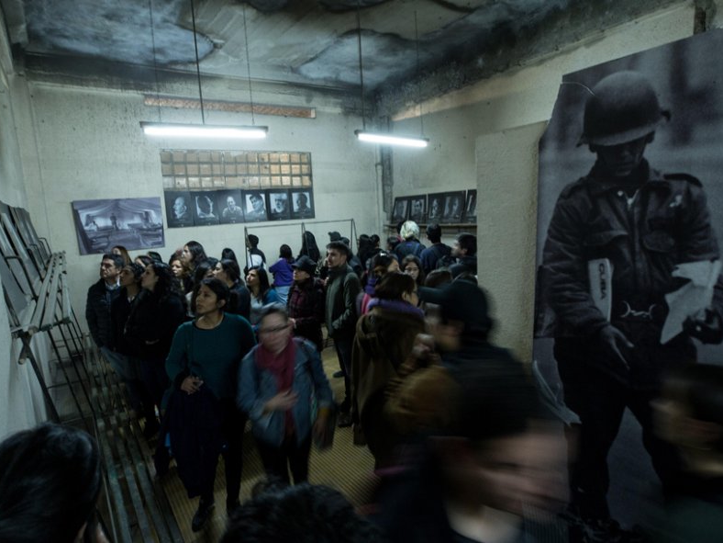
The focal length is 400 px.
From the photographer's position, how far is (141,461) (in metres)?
3.09

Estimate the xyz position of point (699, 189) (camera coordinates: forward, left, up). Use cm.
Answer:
(172, -139, 34)

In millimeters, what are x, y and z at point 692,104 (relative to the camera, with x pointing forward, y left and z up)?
(1701, -1345, 681)

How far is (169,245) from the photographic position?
7.81m

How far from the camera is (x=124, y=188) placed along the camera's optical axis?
733 centimetres

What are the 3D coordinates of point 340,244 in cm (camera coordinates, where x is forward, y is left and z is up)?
(374, 20, 25)

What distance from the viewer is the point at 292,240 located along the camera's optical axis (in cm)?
916

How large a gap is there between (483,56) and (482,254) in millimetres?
6531

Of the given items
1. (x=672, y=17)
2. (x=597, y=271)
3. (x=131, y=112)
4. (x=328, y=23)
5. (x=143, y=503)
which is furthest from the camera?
(x=131, y=112)

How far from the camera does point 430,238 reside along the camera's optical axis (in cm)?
612

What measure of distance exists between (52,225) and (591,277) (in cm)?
807

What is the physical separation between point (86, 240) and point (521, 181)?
7531 millimetres

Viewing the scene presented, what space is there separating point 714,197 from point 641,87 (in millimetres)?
555

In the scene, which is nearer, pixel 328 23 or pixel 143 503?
pixel 143 503

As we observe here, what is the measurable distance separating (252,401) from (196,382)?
50cm

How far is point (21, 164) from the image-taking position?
6.20 m

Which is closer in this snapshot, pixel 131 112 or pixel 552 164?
pixel 552 164

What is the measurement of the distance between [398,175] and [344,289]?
22.7ft

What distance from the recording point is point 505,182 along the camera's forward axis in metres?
2.35

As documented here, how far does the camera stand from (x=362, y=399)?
2.55 m

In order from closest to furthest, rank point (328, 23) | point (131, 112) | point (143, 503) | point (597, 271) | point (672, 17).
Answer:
point (597, 271)
point (143, 503)
point (672, 17)
point (328, 23)
point (131, 112)

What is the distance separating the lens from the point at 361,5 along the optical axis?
5725 mm

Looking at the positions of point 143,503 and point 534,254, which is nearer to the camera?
point 534,254
